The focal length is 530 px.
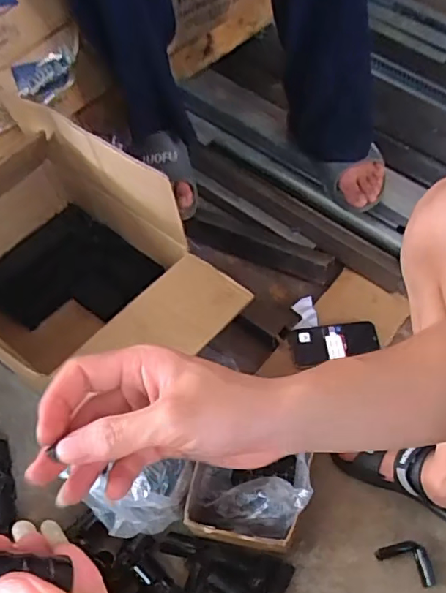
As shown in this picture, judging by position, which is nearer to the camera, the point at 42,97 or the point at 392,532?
the point at 392,532

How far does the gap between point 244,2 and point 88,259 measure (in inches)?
21.17

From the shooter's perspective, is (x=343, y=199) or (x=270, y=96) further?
(x=270, y=96)

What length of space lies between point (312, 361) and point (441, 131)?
517 mm

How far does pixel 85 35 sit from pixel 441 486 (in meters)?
0.807

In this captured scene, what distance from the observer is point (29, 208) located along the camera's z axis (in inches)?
44.77

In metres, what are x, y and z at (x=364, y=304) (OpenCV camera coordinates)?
(0.245, 0.019, 0.906)

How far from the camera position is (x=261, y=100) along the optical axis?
1121 millimetres

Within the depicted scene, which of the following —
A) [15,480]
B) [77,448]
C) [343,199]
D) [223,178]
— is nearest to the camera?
[77,448]

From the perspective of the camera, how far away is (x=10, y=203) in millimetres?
1120

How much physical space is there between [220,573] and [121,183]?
0.567 m

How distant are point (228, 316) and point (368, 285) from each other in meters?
0.317

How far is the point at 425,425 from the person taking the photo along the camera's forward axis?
0.348m

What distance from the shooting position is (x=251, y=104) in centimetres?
112.0

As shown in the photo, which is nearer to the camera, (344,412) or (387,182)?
(344,412)

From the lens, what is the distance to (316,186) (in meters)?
0.991

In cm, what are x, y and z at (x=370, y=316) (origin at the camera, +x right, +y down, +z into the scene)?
(25.4, 3.8, 89.8)

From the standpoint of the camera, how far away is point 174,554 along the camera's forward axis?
2.230 ft

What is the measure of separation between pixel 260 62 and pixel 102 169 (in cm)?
54.9

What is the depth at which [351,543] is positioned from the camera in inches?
26.63

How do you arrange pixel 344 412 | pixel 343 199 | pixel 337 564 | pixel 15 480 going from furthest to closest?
pixel 343 199 > pixel 15 480 > pixel 337 564 > pixel 344 412

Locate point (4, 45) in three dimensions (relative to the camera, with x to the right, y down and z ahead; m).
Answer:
(-0.283, -0.318, 0.858)

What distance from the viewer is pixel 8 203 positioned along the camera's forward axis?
44.13 inches
